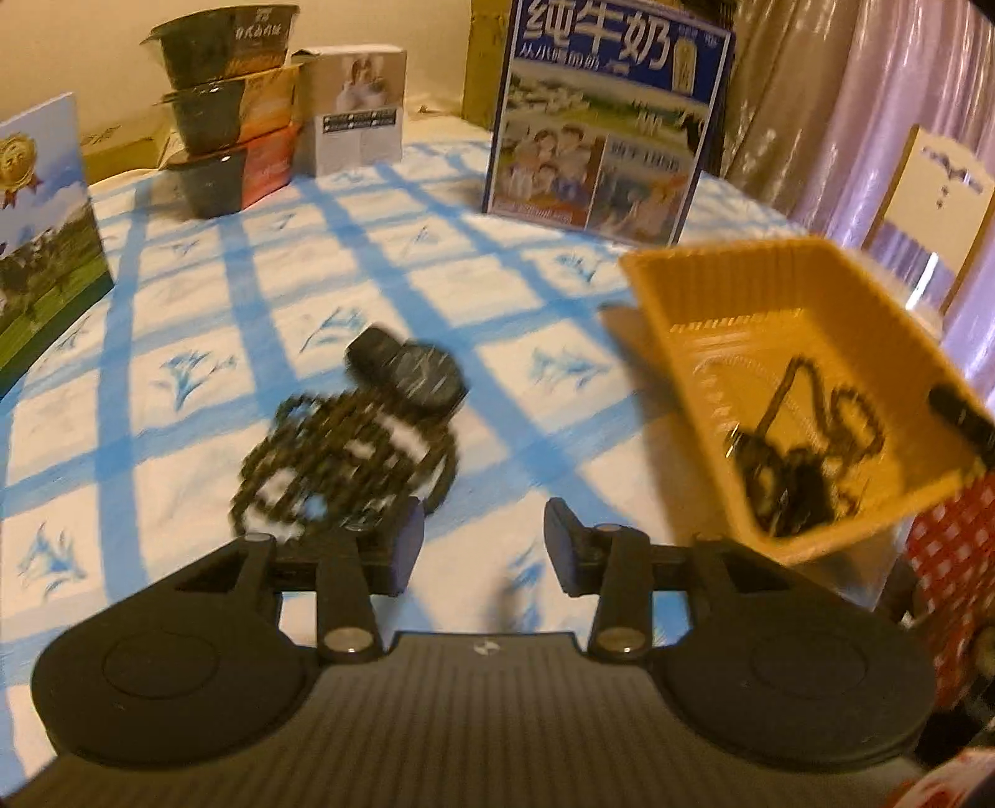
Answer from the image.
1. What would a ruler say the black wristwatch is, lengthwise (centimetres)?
7
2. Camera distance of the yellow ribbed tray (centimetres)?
35
